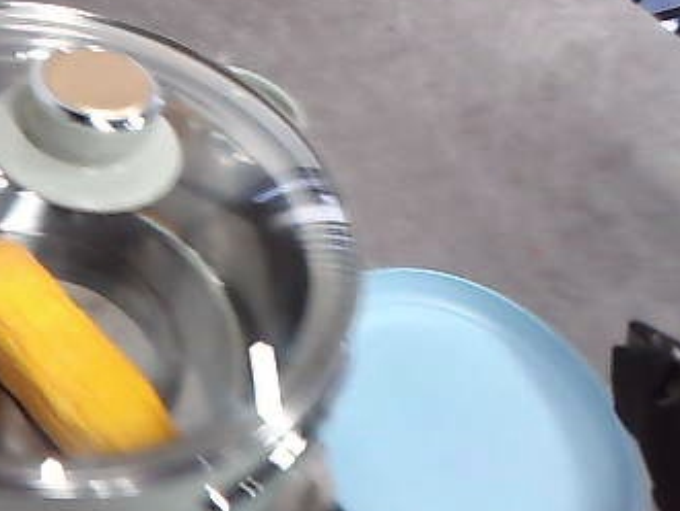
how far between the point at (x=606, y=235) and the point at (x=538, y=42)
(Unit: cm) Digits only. 26.0
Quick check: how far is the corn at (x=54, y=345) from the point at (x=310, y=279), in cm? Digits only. 11.2
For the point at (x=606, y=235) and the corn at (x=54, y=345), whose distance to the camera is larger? point at (x=606, y=235)
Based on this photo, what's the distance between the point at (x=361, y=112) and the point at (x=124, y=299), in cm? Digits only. 30.2
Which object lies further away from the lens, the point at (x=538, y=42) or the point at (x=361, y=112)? point at (x=538, y=42)
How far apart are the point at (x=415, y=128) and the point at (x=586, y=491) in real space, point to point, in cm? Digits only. 30.8
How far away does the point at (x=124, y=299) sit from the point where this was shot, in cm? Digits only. 46.8
